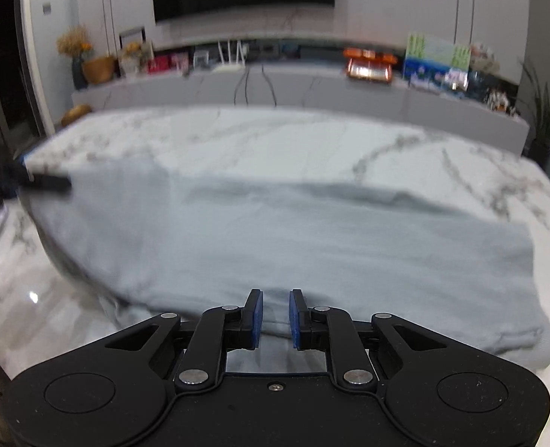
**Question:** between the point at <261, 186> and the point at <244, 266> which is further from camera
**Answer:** The point at <261, 186>.

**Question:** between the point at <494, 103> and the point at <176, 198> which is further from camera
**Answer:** The point at <494, 103>.

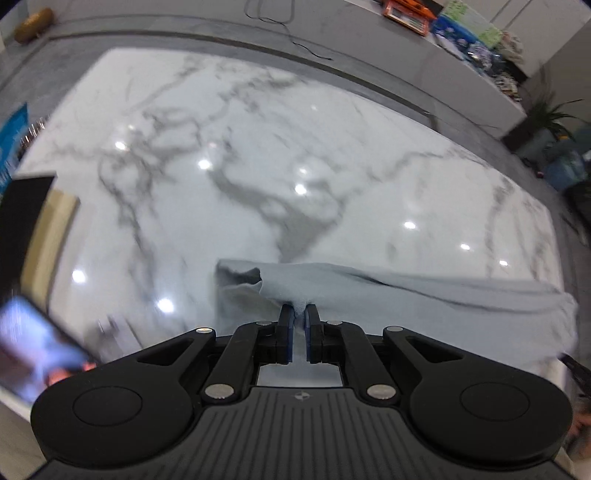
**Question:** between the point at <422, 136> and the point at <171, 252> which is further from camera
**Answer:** The point at <422, 136>.

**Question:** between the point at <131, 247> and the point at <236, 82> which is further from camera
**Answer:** The point at <236, 82>.

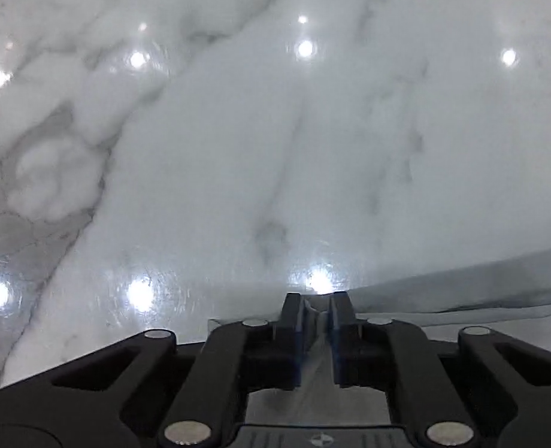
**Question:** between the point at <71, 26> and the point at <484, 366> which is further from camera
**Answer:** The point at <71, 26>.

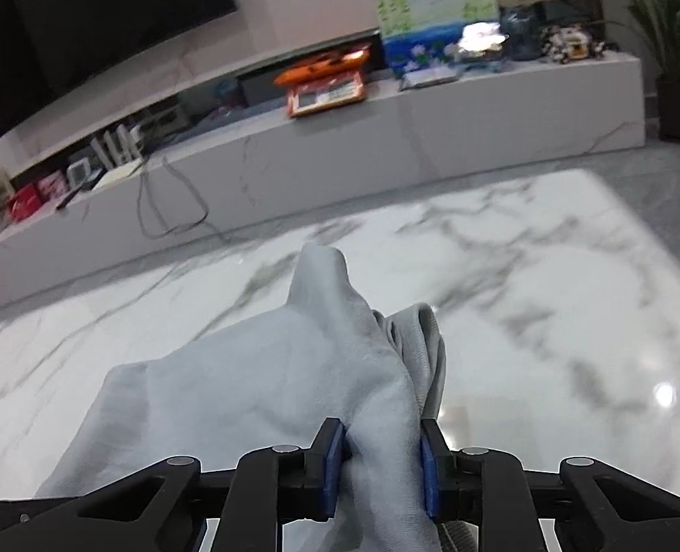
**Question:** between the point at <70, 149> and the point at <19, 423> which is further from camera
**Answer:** The point at <70, 149>.

